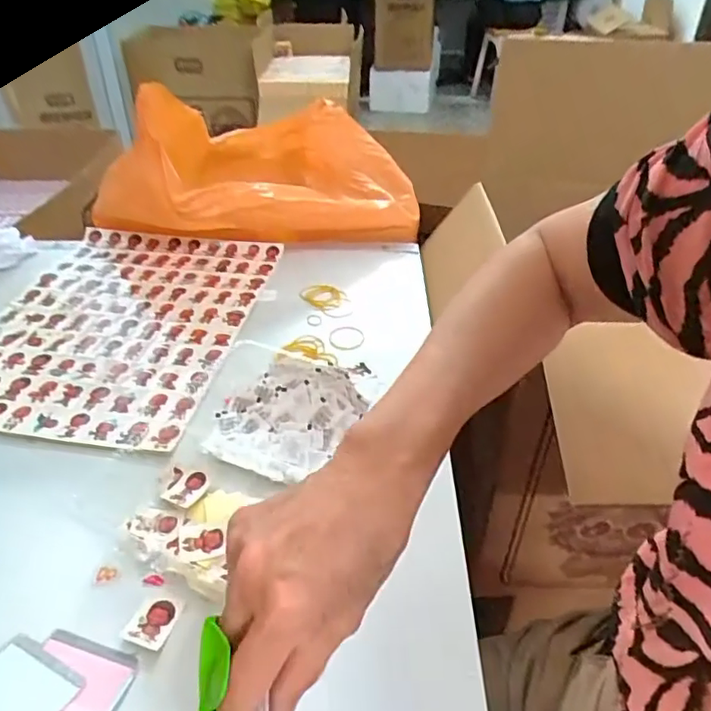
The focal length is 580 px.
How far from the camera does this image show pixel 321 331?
2.278 feet

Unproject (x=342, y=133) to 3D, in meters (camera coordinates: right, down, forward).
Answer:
(-0.022, -0.367, 0.963)

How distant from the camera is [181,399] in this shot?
583 millimetres

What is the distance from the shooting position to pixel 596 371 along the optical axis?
592 millimetres

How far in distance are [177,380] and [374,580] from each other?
15.92 inches

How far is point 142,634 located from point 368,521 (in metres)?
0.23

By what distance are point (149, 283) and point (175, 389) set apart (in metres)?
0.23

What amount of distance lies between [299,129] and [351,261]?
27.2 cm

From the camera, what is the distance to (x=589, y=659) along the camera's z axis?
39.0 centimetres

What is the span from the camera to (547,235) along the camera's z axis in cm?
39.1

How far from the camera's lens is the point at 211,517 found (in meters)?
0.47

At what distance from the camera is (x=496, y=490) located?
0.70 meters

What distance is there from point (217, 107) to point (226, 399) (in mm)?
2161

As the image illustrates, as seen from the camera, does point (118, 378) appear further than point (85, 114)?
No

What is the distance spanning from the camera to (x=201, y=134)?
0.86 m

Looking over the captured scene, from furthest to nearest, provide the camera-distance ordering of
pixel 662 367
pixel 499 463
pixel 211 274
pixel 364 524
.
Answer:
pixel 211 274, pixel 499 463, pixel 662 367, pixel 364 524

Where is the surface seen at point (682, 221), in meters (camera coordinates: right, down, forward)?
(0.161, -0.066, 0.286)

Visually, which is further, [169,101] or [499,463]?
[169,101]

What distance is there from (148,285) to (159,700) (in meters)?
0.53

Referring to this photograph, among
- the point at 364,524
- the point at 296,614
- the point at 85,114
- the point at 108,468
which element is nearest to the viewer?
the point at 296,614

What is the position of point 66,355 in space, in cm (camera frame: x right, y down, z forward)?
(-31.7, 0.0, 63.7)

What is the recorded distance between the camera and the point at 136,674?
376 millimetres

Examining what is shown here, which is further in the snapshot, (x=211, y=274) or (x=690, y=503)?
(x=211, y=274)
